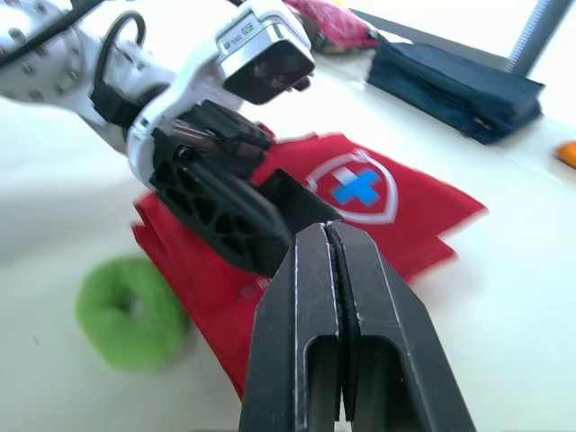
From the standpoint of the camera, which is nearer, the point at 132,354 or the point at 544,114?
the point at 132,354

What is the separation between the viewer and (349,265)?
70 mm

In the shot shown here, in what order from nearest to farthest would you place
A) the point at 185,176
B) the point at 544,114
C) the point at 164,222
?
the point at 185,176, the point at 164,222, the point at 544,114

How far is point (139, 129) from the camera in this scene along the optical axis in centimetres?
17.7

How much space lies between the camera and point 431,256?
0.765ft

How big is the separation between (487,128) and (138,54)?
0.396 meters

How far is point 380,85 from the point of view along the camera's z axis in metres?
0.507

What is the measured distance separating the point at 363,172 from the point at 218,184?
11.9cm

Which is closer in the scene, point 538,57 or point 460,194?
point 460,194

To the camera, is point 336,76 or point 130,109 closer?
point 130,109

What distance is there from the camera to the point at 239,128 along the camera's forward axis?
0.179 m

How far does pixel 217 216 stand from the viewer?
15.1 cm

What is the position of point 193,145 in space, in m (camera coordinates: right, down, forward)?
(-0.046, -0.033, 0.166)

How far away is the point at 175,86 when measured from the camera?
178 mm

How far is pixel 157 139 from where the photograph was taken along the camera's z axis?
0.551ft

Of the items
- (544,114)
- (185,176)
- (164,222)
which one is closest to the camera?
(185,176)

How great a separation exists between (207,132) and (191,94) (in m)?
0.024

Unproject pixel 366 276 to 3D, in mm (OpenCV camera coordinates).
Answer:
(14, 12, 67)

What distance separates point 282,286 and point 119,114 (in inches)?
6.58

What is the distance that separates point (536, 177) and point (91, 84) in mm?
434

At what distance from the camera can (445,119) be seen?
1.476 ft

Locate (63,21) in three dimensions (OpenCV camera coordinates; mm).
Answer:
(-114, -98, 174)

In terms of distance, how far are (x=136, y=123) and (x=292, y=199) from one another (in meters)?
0.093
